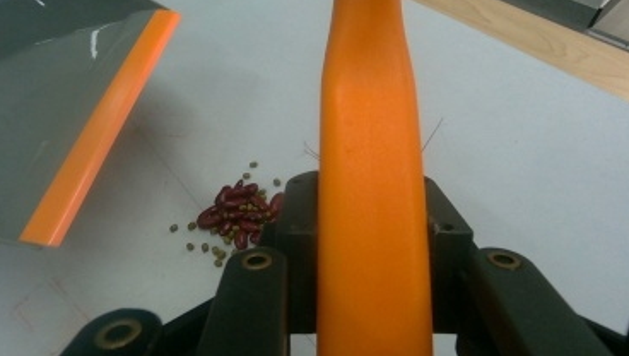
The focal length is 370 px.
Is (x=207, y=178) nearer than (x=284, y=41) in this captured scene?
Yes

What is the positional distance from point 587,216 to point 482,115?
10.1 cm

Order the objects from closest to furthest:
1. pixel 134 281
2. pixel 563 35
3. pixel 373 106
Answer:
pixel 373 106 < pixel 134 281 < pixel 563 35

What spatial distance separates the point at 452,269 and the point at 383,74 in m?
0.047

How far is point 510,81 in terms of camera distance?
30.5 cm

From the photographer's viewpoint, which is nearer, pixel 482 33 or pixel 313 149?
pixel 313 149

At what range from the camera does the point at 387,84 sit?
87mm

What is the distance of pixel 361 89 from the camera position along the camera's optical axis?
0.285 ft

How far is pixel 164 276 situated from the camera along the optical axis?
0.730 feet

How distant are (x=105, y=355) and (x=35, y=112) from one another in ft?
0.778

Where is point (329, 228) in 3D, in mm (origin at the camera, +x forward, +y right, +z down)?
(77, 3, 10)

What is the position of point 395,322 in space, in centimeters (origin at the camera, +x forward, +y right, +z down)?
(6.8, 1.5, 2.7)

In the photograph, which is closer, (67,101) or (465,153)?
(67,101)

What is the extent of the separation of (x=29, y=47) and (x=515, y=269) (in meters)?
0.322

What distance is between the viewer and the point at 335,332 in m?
0.070

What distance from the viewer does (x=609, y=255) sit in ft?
0.699

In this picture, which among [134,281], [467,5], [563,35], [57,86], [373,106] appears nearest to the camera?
[373,106]

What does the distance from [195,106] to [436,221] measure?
267 millimetres

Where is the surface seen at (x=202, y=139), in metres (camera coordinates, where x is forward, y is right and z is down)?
(0.285, -0.085, -0.029)

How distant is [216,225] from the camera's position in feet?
0.781

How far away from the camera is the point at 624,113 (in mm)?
277

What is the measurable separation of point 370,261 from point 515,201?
0.205 meters

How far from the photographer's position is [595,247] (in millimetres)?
217
